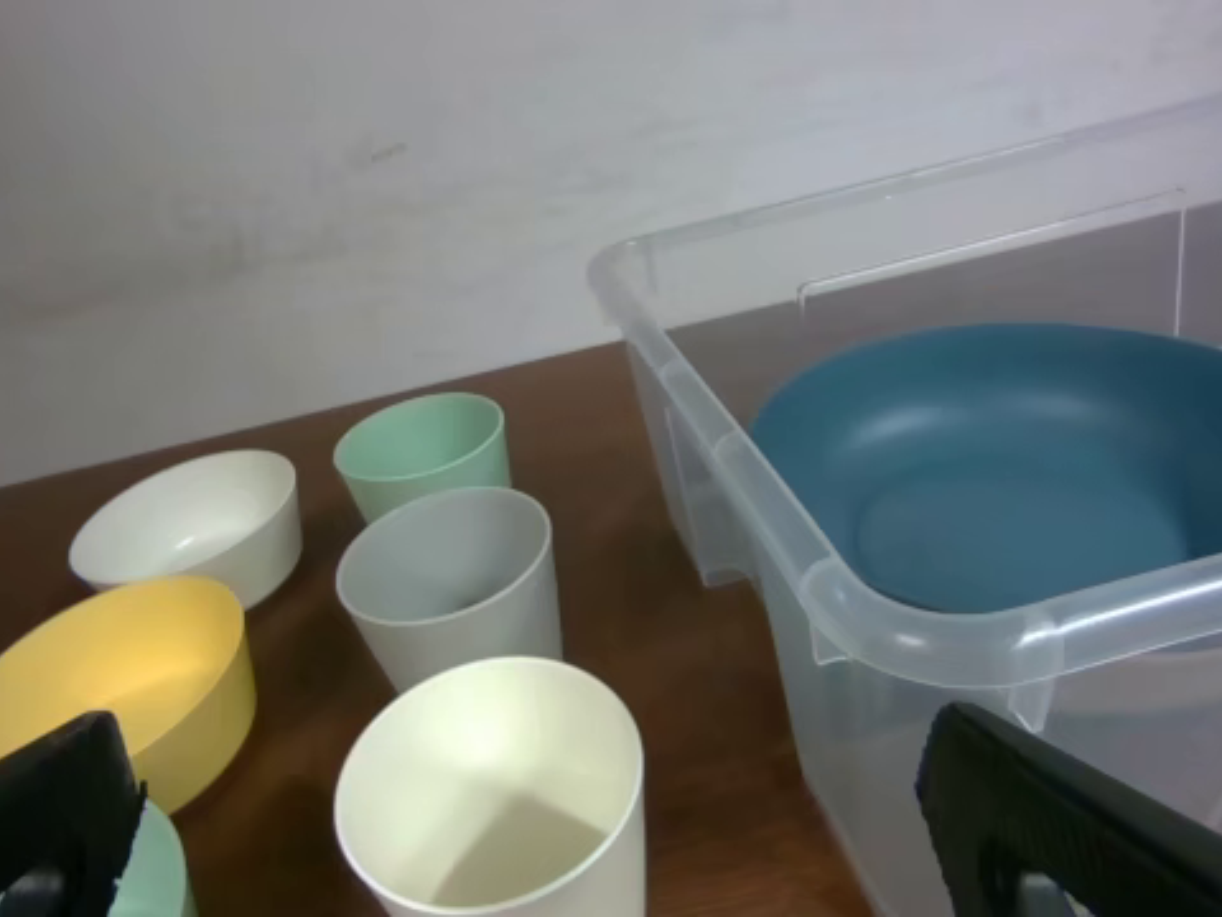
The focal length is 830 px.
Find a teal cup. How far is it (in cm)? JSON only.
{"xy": [423, 447], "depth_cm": 39.9}
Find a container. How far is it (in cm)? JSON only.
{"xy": [1154, 220], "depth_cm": 39.1}
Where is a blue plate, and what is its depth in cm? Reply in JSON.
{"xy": [1019, 462], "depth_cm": 35.9}
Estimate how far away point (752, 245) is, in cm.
36.9
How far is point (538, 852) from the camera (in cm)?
25.1
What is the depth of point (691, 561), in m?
0.388
